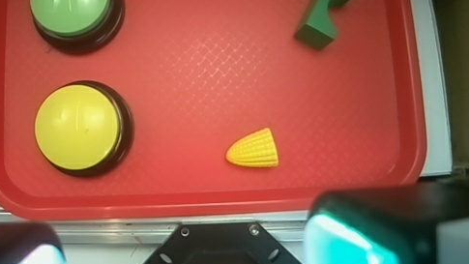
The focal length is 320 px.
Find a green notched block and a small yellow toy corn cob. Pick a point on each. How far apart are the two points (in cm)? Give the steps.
Green notched block: pixel (323, 11), depth ≈ 28.0 cm
Small yellow toy corn cob: pixel (252, 149), depth ≈ 28.9 cm
Gap across the image ≈ 13.9 cm
Depth gap = 28.9 - 28.0 = 0.9 cm
Total distance = sqrt(gap across the image^2 + depth gap^2) = sqrt(13.9^2 + 0.9^2) = 13.9 cm
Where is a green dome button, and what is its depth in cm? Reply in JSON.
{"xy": [73, 0], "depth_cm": 27.3}
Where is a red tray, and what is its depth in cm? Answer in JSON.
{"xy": [186, 196], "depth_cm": 29.0}
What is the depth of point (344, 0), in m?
0.302
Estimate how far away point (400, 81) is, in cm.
29.9
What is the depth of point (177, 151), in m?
0.299
